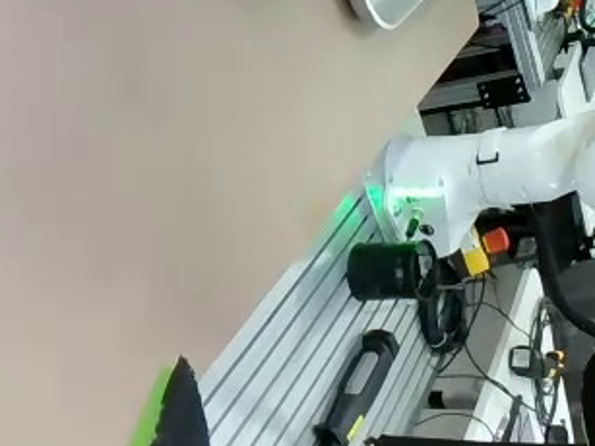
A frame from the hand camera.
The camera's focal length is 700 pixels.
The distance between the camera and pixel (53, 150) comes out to 0.393 m.
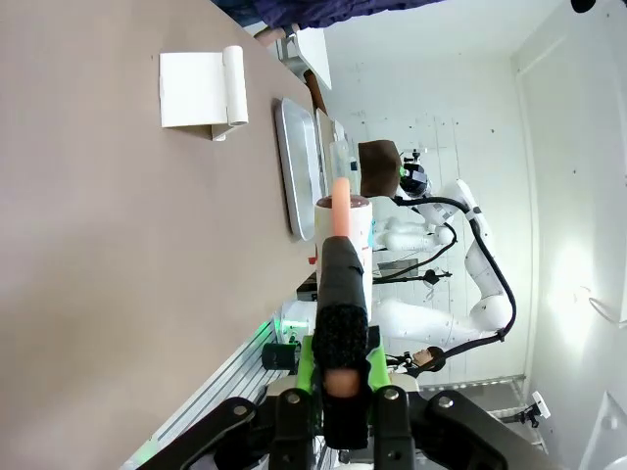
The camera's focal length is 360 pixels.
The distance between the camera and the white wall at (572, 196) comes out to 2.465 m.
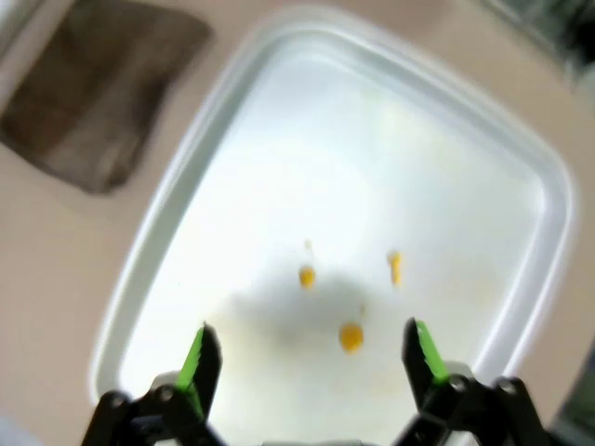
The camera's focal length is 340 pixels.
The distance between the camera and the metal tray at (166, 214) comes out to 0.211 m.
